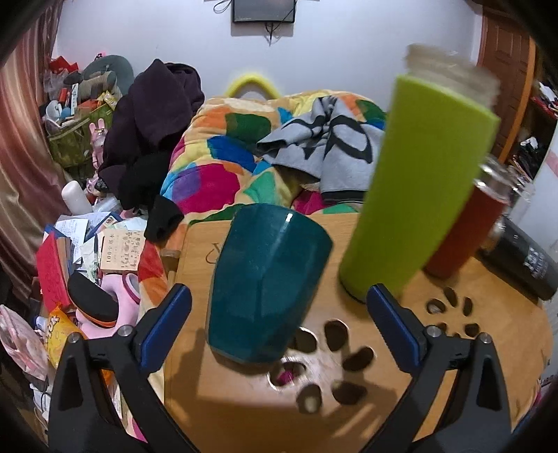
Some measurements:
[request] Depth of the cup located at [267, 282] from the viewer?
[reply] Measured from the camera, the cup located at [267, 282] is 109mm away.
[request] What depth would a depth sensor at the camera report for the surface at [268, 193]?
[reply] The estimated depth of the surface at [268, 193] from the camera is 401mm.
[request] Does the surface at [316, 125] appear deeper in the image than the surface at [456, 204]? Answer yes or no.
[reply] Yes
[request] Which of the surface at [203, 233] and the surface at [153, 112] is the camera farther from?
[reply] Comparing the surface at [153, 112] and the surface at [203, 233], the more distant object is the surface at [153, 112].
